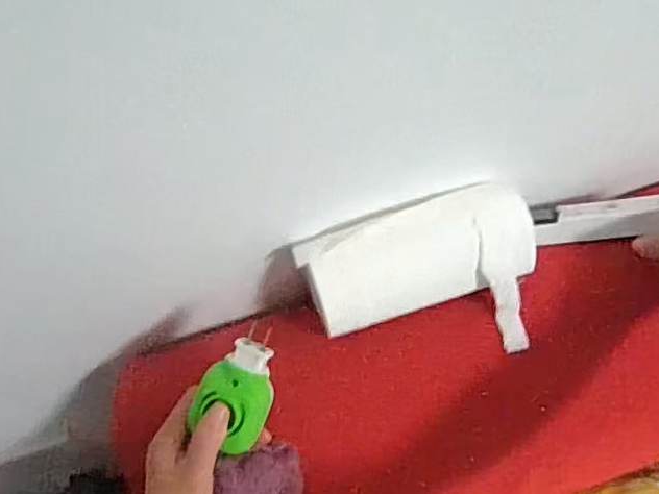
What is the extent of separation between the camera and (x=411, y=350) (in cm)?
74.5

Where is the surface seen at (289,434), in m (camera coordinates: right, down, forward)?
(-0.048, 0.223, 0.750)

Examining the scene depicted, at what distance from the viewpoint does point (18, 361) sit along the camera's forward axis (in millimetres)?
666

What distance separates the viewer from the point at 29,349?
0.674m

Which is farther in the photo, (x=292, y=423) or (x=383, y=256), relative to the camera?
(x=292, y=423)

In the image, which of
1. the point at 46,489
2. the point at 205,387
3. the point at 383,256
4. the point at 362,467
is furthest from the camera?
the point at 362,467

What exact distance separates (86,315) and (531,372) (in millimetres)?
505

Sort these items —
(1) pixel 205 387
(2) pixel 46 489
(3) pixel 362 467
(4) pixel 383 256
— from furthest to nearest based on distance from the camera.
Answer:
(3) pixel 362 467, (2) pixel 46 489, (4) pixel 383 256, (1) pixel 205 387

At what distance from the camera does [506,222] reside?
1.534 feet

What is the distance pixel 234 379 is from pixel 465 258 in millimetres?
191

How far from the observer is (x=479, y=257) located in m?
0.472

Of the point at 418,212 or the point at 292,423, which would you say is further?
the point at 292,423

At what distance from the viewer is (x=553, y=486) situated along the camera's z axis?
70.0cm

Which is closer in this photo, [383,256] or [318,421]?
[383,256]

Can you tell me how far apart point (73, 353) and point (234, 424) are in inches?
14.89

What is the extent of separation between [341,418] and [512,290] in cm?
34.2

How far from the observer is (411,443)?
2.430 feet

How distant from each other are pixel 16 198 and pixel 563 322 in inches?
23.18

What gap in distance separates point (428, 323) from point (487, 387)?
0.318 ft

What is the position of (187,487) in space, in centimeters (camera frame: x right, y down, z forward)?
(-9.0, 15.2, 39.7)

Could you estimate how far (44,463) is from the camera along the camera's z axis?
0.649m

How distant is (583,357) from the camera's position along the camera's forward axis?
0.693 meters

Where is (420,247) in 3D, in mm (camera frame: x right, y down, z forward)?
(67, 0, 469)
